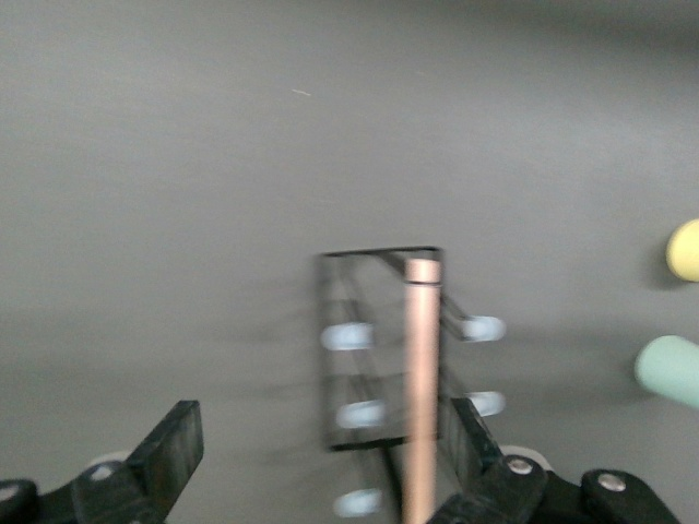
Q: How far from the camera would you say the point at column 538, row 43 is, in inches?
A: 18.2 inches
Q: Which of the point at column 514, row 87 or the point at column 32, row 504 is the shorter distance from the camera?
A: the point at column 32, row 504
Q: Quick one: depth of the point at column 45, row 135, in inches?
A: 16.4 inches
Q: Is the gap between the camera and the point at column 40, row 414 smaller than 30 inches?
A: yes
Q: Estimate the camera's range to the point at column 230, row 293. Use inches.
A: 18.0 inches
Q: How far is the point at column 537, row 335 from where the picture was taken, in inches?
A: 19.9 inches
Q: Let me check the distance from the point at column 230, row 293 to the point at column 537, row 335. Use inches.
A: 14.2 inches
Q: How far does the point at column 538, row 43 sit from the point at column 45, row 135, in inches?
A: 20.6 inches
